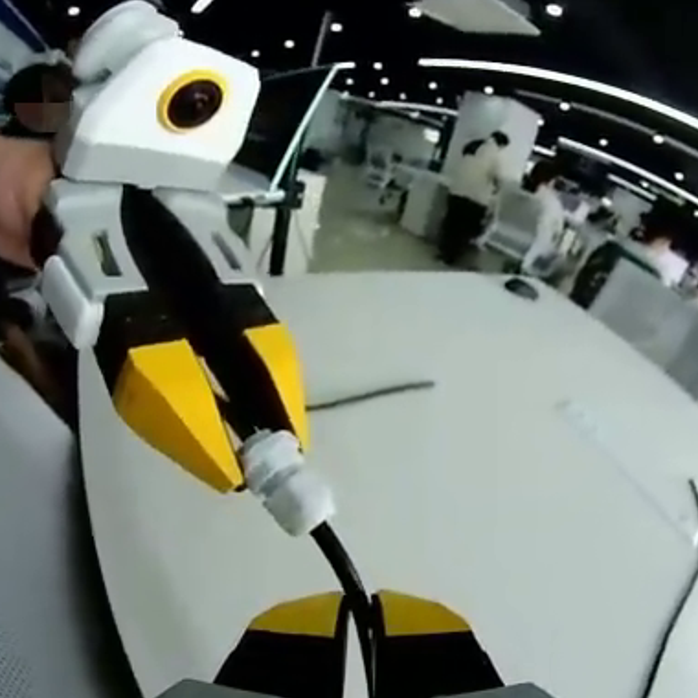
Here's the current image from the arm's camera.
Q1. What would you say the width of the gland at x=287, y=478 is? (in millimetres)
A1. 16 mm

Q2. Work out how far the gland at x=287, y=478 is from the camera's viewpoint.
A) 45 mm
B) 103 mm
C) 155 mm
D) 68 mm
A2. B) 103 mm

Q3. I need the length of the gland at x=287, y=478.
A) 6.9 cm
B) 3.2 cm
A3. B) 3.2 cm

